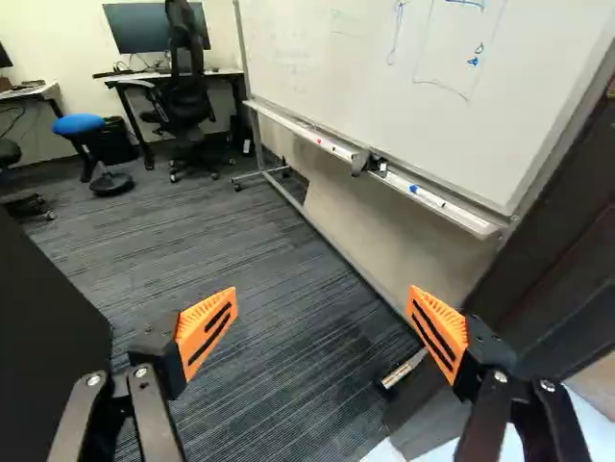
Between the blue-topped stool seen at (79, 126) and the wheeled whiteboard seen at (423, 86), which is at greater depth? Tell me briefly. The blue-topped stool is the farther one.
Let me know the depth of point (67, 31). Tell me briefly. It's 1.86 metres away.
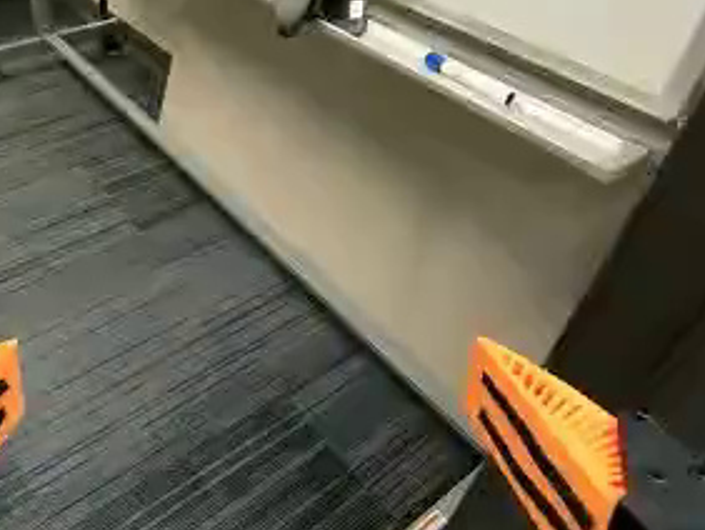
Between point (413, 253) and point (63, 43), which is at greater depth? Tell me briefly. Point (63, 43) is the farther one.
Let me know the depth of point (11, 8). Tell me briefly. It's 2.21 metres away.
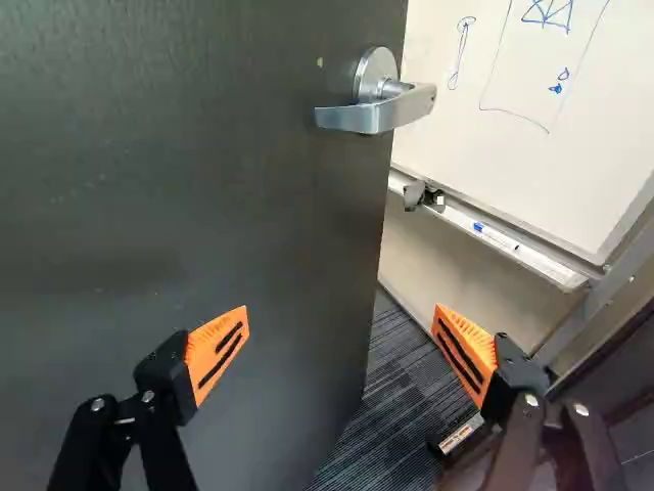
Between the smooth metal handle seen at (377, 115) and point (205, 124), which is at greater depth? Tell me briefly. The smooth metal handle seen at (377, 115) is the farther one.
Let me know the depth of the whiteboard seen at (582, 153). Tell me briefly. It's 0.45 metres away.
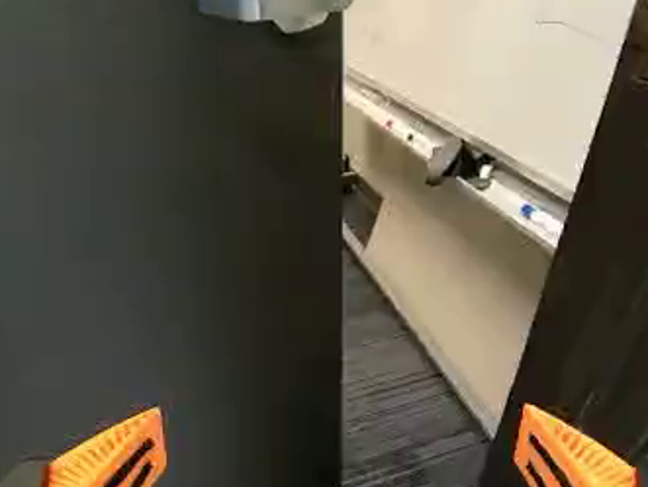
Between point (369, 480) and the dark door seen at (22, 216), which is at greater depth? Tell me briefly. Point (369, 480) is the farther one.
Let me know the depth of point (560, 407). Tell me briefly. It's 0.37 metres away.
